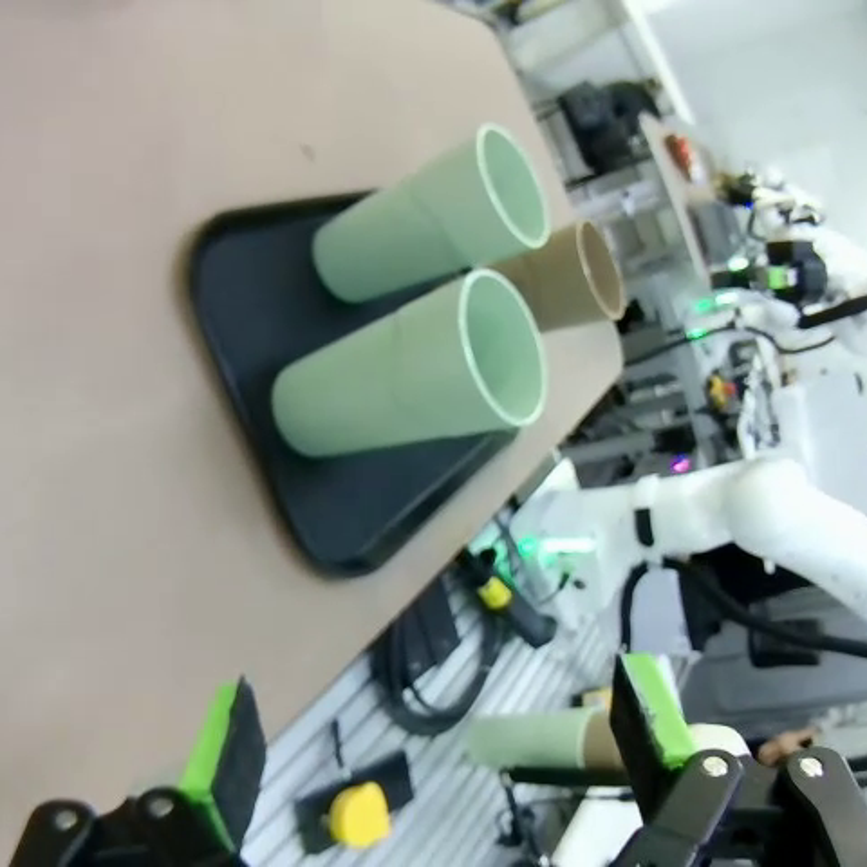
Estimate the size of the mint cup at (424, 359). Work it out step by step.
Physical span ≈ 16.7 cm
Edge pixels: (276, 382), (538, 342)
Span in the image = √((538 − 276)² + (382 − 342)²) = 265 px
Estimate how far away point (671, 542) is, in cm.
82.8
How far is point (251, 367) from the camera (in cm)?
41.7
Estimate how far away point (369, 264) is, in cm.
45.2
